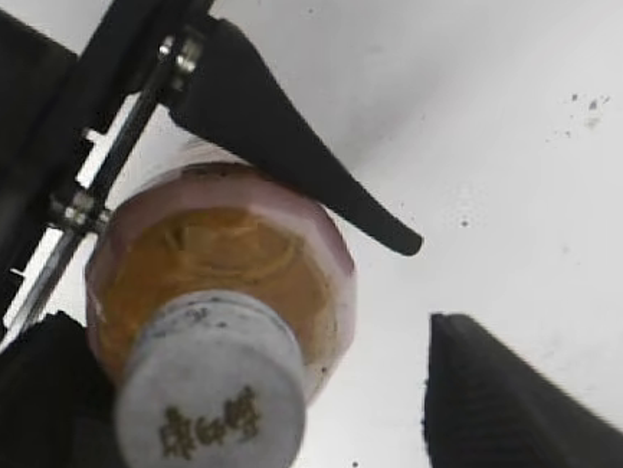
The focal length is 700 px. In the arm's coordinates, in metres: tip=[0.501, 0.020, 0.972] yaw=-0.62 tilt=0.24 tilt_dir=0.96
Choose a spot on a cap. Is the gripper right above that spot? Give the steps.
Cap: pixel (212, 401)
Going straight down, the gripper lands at: (254, 371)
Offset right in the image ~ -0.006 m
Offset up in the image ~ 0.005 m, ignoring height (the point only appears below the landing spot because of the viewpoint)
Image right, in the arm's axes = (cos(yaw), sin(yaw)) = (cos(-0.62), sin(-0.62)) = (0.814, -0.581)
Image up, in the arm's axes = (-sin(yaw), cos(yaw)) = (0.581, 0.814)
Move = offset right * image right + offset up * image up = -0.006 * (0.814, -0.581) + 0.005 * (0.581, 0.814) = (-0.002, 0.008) m
Goal = tip + move = (0.501, 0.020) + (-0.002, 0.008) = (0.499, 0.028) m
Length of the move = sqrt((-0.002)**2 + 0.008**2) = 0.008 m
Lined up (within 0.02 m)? 0.008 < 0.02, so yes
